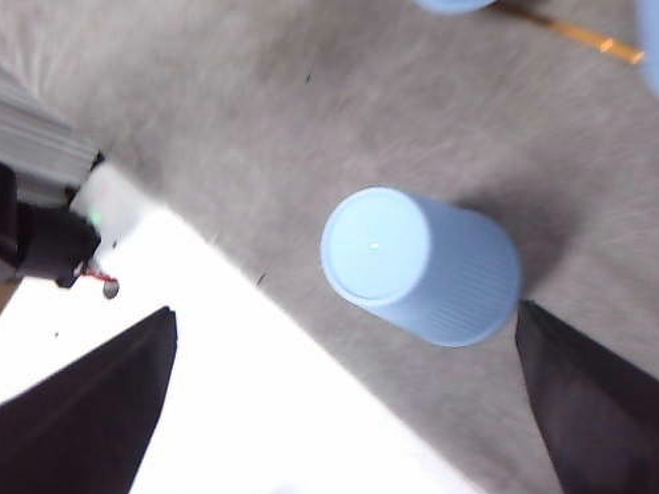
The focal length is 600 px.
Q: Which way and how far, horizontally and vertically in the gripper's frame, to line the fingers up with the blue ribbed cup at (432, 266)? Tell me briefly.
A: Shift 38 mm to the right and 61 mm down.
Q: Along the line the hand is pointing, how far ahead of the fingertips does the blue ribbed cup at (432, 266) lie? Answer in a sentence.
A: Projected onto the approach axis, the distance from the fingertips to the blue ribbed cup at (432, 266) comes to 130 mm.
